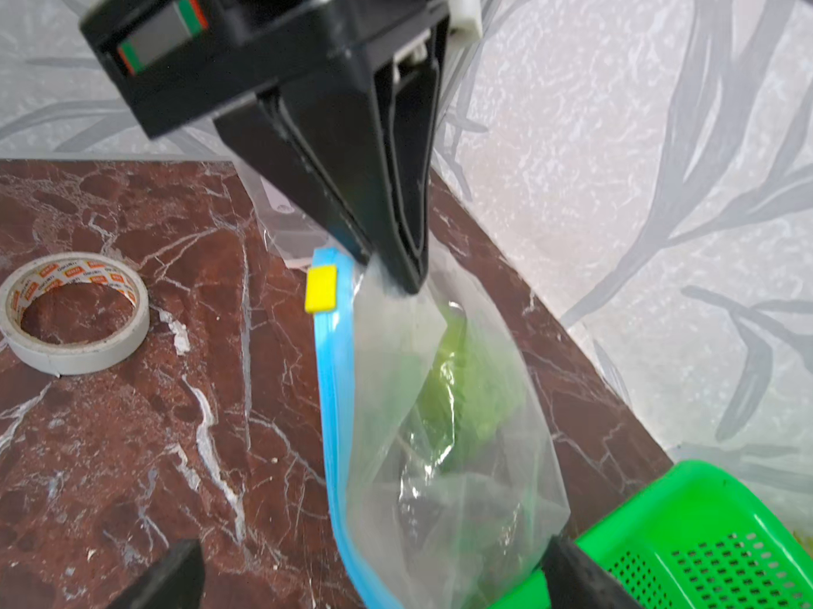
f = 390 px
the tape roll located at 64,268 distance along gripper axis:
9.3 in.
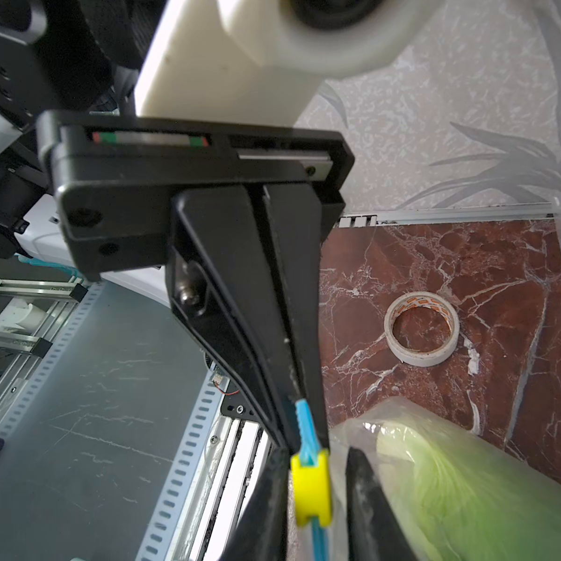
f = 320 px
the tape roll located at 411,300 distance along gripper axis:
12.8 in.
